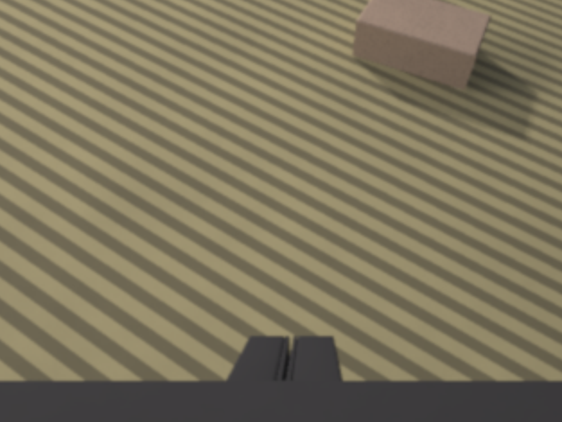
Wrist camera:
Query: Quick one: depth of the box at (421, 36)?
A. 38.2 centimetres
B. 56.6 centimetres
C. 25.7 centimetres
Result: C.
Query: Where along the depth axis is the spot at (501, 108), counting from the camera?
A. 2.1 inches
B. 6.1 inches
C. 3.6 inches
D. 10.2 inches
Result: D.
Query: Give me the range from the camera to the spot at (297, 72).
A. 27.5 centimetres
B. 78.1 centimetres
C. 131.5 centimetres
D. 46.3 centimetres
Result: A.
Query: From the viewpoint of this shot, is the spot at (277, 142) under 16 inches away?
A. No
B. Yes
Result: B.
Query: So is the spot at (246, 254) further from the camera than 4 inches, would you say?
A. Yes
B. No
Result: A.
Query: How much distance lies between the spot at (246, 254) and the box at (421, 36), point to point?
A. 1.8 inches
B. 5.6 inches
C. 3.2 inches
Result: B.
